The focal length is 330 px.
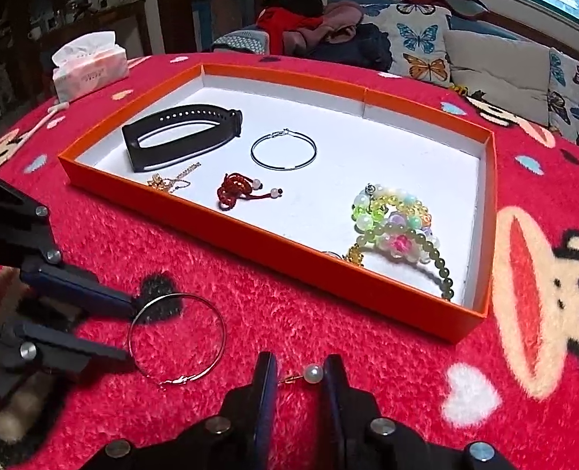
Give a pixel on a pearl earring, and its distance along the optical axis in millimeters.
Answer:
(313, 374), 127 millimeters

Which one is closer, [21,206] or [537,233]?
[21,206]

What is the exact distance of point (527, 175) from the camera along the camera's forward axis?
24.0cm

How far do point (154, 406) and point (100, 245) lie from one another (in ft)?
0.366

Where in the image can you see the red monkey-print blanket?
(563, 439)

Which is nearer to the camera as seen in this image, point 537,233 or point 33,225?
point 33,225

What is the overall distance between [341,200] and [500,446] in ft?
0.546

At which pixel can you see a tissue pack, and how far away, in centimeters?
[88,66], 37.6 centimeters

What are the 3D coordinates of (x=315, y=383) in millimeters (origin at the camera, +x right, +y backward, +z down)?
(11, -129, 63)

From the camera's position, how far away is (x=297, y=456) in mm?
107

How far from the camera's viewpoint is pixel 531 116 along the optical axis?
3.948 ft

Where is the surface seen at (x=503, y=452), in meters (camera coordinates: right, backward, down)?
(0.096, -0.098, 0.094)

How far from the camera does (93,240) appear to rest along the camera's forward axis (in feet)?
0.612

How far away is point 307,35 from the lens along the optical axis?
4.149 ft

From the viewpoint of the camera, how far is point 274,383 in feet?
0.351

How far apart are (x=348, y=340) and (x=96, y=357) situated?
11.4 cm

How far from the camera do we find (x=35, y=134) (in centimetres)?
33.3

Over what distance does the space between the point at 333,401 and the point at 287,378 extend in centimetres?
4.5

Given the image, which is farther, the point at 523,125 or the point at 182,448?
the point at 523,125

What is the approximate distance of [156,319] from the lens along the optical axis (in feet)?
0.491
